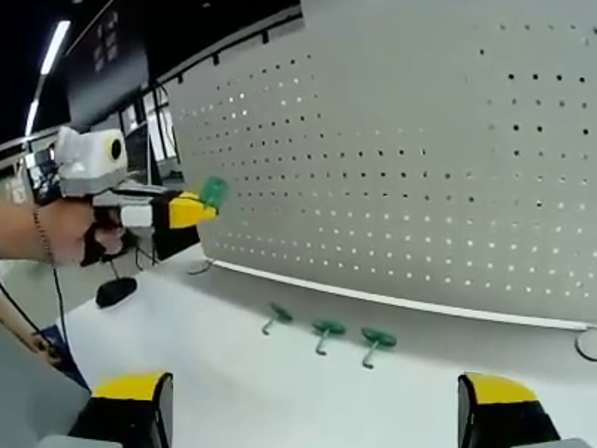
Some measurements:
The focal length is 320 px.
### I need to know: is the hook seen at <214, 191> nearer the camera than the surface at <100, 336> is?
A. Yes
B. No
A

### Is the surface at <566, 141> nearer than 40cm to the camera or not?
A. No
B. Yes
B

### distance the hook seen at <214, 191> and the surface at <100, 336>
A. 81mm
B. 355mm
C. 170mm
B

